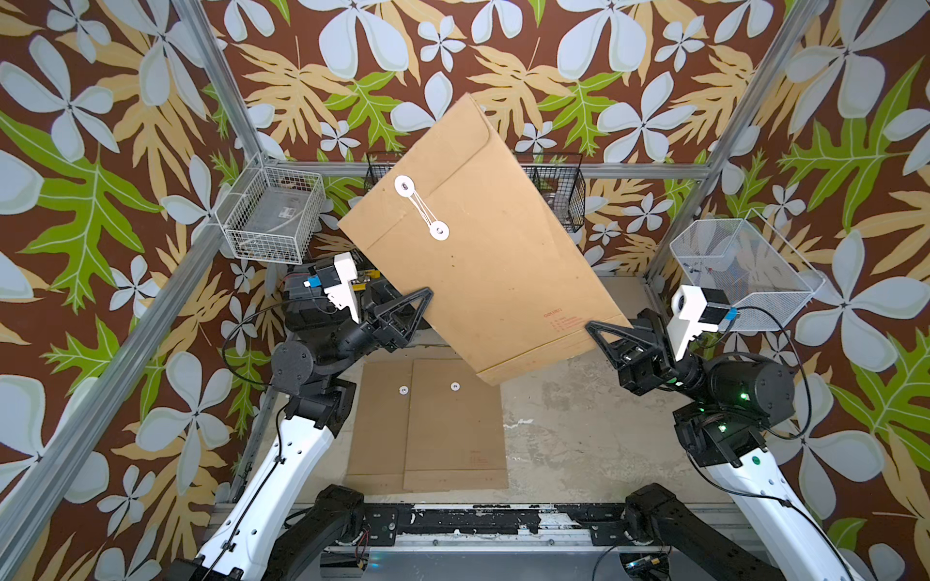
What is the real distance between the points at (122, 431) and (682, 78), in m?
1.274
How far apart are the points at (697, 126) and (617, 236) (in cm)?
35.4
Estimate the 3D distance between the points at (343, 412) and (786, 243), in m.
0.910
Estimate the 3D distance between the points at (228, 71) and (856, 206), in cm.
124.6
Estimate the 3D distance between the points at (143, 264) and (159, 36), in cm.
42.0
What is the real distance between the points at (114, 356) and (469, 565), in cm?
73.0
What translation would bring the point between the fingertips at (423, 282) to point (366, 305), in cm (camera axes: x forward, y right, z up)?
-1.7, -7.7, -3.4
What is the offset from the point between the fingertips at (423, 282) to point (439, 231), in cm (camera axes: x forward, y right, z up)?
-8.4, 2.9, 5.4
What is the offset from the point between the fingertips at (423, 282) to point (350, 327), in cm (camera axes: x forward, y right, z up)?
-0.9, -10.1, -6.4
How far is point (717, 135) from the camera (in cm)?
90.3
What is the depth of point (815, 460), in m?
0.669
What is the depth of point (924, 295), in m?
0.507
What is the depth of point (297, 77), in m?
0.793
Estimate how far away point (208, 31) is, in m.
0.722
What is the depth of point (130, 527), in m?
0.575
